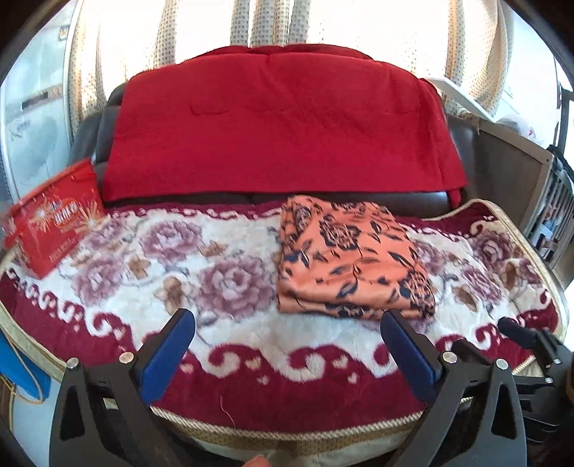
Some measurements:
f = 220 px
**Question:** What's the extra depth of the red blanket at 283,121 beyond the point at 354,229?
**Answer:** 19.7 centimeters

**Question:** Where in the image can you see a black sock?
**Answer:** no black sock in this image

